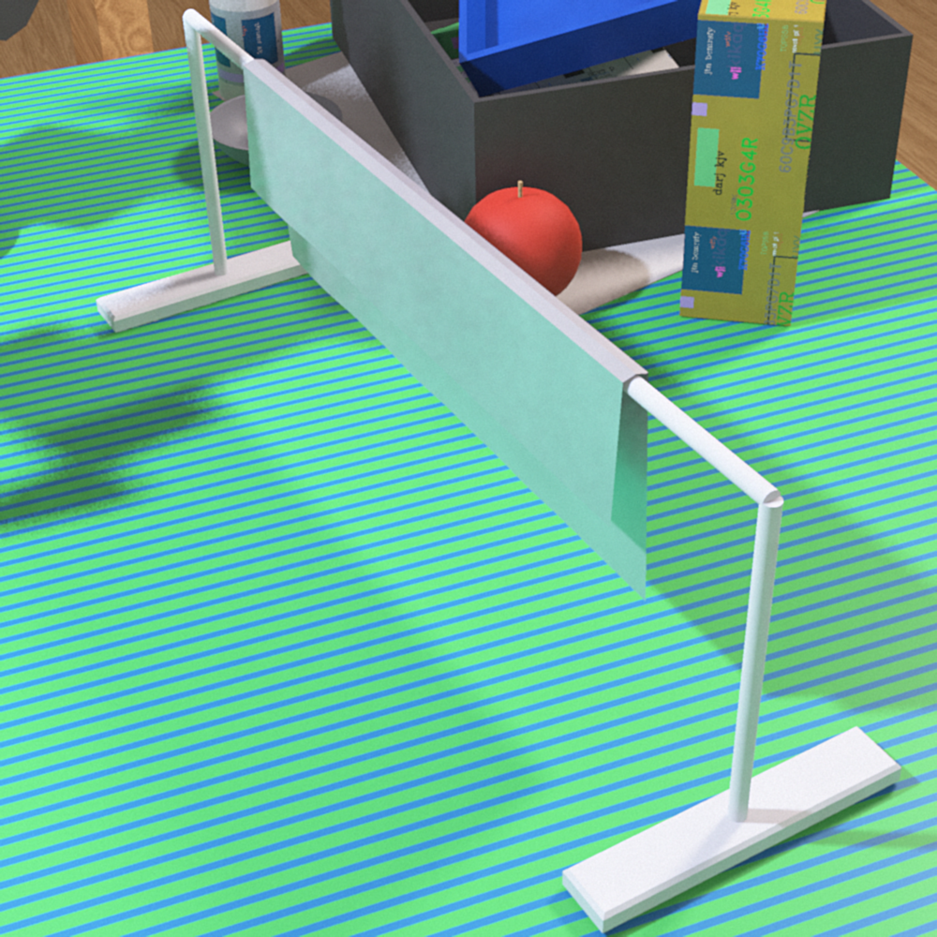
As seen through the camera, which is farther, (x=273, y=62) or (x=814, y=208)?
(x=273, y=62)

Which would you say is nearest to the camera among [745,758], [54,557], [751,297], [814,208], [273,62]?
[745,758]

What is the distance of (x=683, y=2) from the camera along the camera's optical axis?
1.135 metres

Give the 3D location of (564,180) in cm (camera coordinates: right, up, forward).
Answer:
(6.2, 18.5, 112.4)

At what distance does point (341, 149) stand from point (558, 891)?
1.244ft

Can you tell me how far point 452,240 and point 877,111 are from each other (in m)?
0.480

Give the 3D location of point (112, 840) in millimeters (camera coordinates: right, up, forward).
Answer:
(-156, -163, 766)

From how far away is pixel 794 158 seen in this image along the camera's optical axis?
101.5 cm

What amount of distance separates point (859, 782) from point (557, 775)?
134 mm

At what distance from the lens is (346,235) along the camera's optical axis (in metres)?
0.903

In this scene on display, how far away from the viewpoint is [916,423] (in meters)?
1.001

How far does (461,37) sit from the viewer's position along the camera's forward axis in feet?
3.922

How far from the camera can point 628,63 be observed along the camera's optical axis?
127.4 cm

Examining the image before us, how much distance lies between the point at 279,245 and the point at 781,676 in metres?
0.485

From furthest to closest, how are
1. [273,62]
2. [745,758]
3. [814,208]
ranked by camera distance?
[273,62], [814,208], [745,758]

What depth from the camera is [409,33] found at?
119.6 centimetres

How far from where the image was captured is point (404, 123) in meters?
1.261

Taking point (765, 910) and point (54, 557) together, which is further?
point (54, 557)

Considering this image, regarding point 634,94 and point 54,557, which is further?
point 634,94

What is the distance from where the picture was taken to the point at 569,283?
109.3 cm

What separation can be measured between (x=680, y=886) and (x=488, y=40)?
0.695 metres

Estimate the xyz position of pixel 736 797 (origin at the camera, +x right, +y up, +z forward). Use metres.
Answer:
(0.114, -0.140, 0.743)

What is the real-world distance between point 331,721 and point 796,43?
1.505 feet
